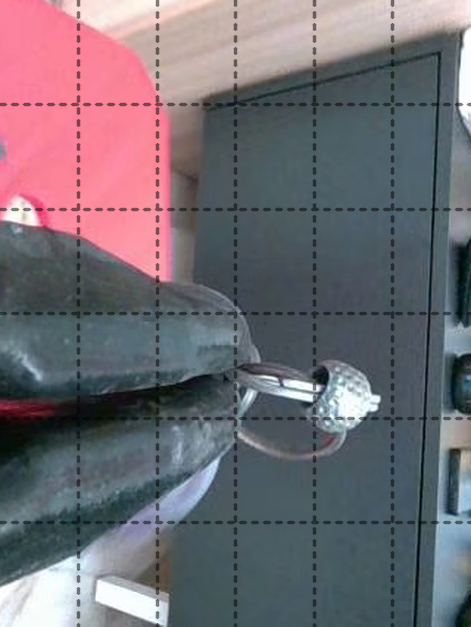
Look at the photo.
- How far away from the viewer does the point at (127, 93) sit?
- Roughly 417 mm.
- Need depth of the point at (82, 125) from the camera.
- Roughly 383 mm.
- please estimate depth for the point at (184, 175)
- Roughly 1146 mm.
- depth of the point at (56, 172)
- Roughly 363 mm.
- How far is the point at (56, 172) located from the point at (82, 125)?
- Roughly 41 mm.
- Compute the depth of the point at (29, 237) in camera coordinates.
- Roughly 61 mm.
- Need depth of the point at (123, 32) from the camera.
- Roughly 739 mm.
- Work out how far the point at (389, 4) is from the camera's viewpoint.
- Roughly 665 mm.
